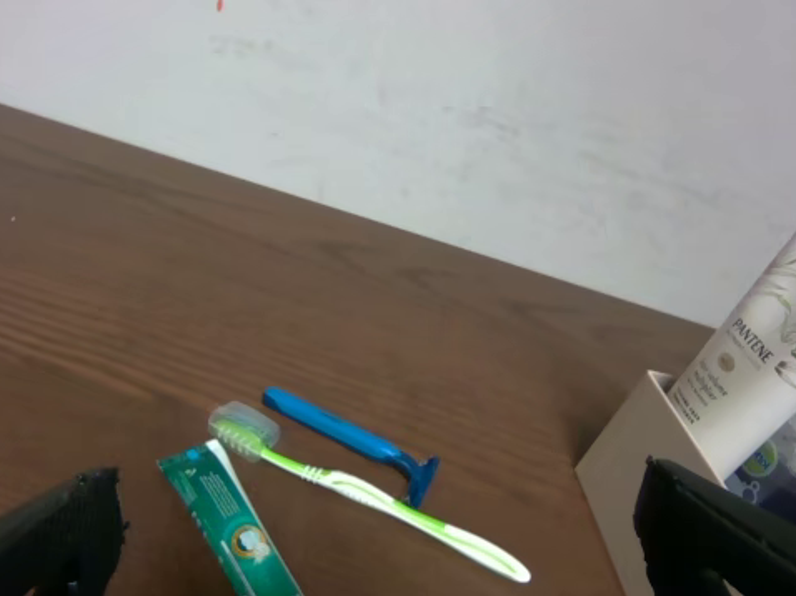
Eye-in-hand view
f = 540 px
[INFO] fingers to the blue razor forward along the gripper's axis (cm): 19.6
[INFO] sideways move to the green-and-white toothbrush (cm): left 7.1
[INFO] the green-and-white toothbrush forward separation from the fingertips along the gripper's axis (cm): 16.3
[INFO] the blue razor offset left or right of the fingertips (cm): left 4.8
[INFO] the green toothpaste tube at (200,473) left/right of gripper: left
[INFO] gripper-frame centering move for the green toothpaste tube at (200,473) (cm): left 8.4 / down 12.4
